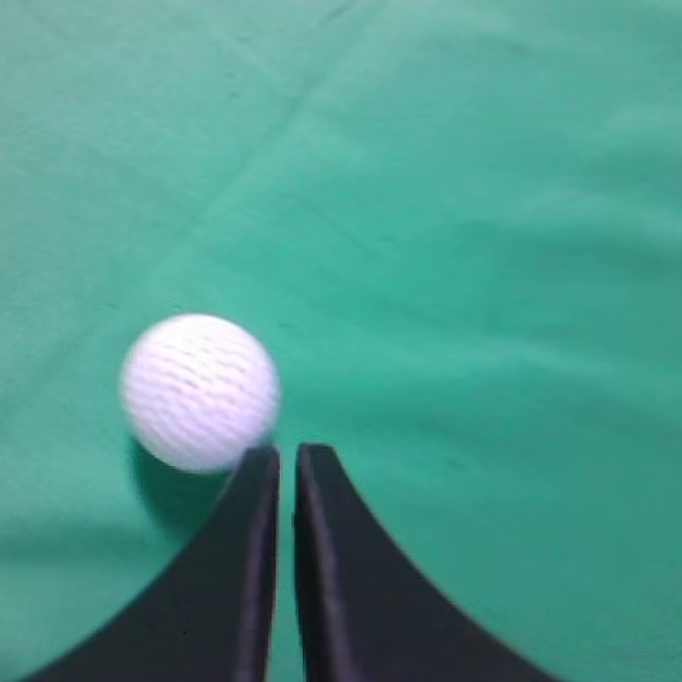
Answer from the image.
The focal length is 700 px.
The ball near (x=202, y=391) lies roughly 5 cm from the fingertips.
